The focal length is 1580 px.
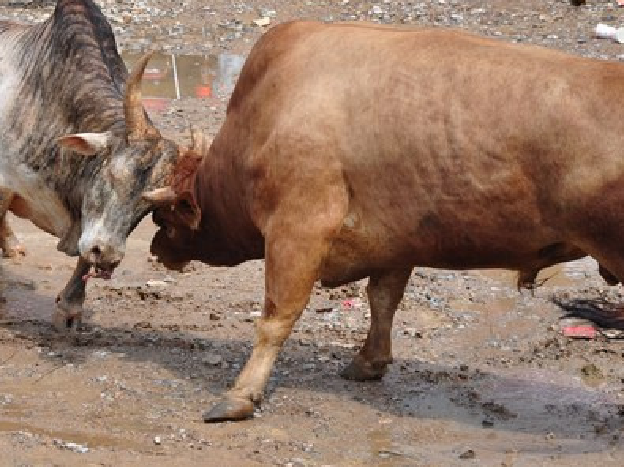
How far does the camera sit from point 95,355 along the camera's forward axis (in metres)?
6.86

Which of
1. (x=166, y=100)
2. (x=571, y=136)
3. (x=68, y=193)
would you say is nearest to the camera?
(x=571, y=136)

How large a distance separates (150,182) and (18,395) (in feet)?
3.37

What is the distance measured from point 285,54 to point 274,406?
1.42 metres

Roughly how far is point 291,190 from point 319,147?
203 mm

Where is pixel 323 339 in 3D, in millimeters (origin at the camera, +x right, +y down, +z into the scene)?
(51, 491, 7281)

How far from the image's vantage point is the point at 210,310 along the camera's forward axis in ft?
24.7

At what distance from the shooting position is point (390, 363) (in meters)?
6.76

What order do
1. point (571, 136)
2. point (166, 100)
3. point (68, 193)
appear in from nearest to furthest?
1. point (571, 136)
2. point (68, 193)
3. point (166, 100)

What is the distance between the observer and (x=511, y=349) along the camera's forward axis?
7.13 m

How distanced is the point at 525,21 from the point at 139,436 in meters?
7.75

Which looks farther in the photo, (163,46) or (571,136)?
(163,46)

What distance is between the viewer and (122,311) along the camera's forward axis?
294 inches

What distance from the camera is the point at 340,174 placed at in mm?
6050

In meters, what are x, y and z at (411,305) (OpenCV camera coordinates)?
(0.48, 0.34, 7.61)

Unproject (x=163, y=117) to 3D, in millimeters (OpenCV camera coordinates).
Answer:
(-961, -752, 10237)

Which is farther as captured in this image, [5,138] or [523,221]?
[5,138]

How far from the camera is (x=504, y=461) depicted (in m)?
5.92

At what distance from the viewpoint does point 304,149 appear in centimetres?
604

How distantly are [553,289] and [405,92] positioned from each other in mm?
2234

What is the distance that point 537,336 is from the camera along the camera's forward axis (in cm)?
727

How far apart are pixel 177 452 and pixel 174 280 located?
6.92 ft
